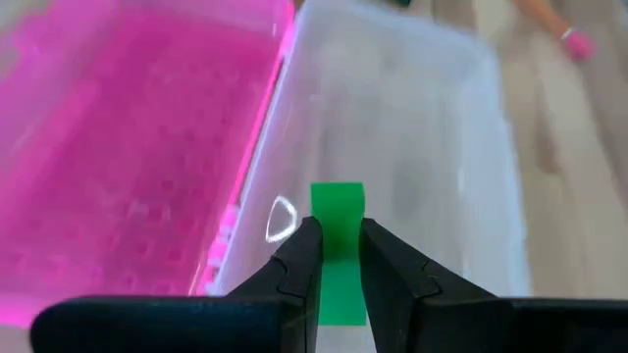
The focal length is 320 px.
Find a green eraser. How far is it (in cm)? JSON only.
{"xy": [337, 197], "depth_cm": 10.1}
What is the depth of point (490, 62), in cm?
20.7
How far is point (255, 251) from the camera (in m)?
0.16
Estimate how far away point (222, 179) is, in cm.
17.8
